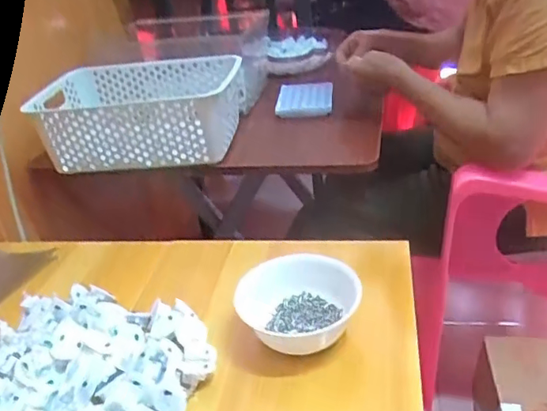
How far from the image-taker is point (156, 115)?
761 mm

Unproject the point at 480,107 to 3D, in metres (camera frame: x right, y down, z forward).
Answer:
(0.279, -0.133, 0.729)

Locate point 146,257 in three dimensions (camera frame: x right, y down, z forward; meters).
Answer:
(-0.163, 0.067, 0.696)

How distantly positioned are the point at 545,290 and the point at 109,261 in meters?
0.748

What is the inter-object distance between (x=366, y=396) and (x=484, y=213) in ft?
1.483

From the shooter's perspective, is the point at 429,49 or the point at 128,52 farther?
the point at 128,52

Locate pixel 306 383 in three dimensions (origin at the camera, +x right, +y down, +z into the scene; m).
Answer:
(0.028, 0.155, 0.468)

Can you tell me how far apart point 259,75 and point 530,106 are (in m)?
0.523

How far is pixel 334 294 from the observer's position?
536 millimetres

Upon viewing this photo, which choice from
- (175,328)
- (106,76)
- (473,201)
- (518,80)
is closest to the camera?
(175,328)

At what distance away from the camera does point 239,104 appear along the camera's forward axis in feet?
3.100

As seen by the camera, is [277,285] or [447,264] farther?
[447,264]

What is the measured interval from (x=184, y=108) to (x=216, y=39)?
0.974ft

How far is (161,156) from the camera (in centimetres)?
80.1

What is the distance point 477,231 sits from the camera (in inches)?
34.40

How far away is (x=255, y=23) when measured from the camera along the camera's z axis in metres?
1.098

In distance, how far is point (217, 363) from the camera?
1.576 feet

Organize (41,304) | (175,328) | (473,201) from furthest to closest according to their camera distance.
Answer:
(473,201) → (41,304) → (175,328)

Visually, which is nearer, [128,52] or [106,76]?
[106,76]

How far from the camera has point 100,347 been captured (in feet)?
1.603

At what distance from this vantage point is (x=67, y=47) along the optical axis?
1117 mm

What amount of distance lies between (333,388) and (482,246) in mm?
545
